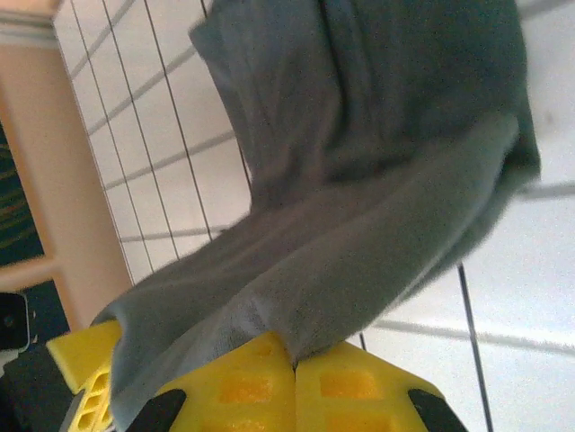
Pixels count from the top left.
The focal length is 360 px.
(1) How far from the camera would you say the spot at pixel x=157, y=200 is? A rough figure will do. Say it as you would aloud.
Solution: fifty-two centimetres
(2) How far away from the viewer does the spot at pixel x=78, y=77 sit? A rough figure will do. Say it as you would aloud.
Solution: sixty centimetres
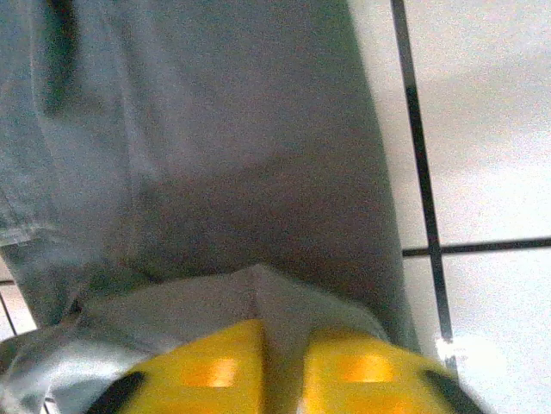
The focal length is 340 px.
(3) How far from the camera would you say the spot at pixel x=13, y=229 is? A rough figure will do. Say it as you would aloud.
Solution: twenty-one centimetres
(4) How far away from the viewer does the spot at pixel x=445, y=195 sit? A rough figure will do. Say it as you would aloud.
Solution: twelve centimetres
